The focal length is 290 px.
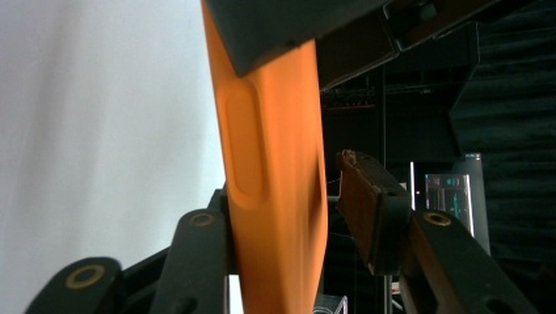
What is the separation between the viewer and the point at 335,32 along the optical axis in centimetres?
11.7

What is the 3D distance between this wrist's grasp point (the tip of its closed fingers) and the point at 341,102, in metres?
2.069

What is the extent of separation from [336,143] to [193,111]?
1.678 metres

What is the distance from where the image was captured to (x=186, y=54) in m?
0.192

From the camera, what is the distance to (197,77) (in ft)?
0.665

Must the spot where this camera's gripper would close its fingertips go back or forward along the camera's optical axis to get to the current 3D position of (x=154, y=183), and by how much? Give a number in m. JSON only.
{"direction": "forward", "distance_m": 0.052}

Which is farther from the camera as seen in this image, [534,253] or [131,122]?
[534,253]

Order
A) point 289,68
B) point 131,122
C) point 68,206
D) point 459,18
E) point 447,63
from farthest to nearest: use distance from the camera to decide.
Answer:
point 447,63 → point 131,122 → point 68,206 → point 459,18 → point 289,68

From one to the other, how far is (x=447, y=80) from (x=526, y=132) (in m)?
0.678

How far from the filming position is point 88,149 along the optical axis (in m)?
0.129

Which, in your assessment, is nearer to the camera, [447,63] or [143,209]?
[143,209]

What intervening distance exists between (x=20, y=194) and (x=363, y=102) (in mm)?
2096

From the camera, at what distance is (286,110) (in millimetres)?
65

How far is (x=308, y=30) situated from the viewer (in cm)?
3.8

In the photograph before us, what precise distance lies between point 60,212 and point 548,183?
2.322 m

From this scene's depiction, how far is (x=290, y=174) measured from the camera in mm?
66

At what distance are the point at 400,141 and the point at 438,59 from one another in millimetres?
484

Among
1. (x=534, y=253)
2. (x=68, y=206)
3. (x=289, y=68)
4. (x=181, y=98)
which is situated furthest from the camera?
(x=534, y=253)

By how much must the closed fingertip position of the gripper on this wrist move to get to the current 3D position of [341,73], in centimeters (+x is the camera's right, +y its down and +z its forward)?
(1.8, -4.1, 0.6)

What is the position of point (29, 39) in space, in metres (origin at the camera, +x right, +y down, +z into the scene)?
(-0.095, -0.045, 0.109)

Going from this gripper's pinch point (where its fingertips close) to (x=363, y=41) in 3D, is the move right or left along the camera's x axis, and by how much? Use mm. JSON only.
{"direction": "right", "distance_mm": 26}

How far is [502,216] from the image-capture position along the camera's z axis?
68.09 inches

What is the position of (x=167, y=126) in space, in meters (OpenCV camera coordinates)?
(-0.068, -0.019, 0.175)

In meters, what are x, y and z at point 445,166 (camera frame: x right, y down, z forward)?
(0.898, 0.055, 1.518)

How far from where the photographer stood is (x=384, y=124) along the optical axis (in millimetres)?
1132

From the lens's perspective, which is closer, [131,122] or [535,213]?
[131,122]

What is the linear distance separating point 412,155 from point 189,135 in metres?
1.578
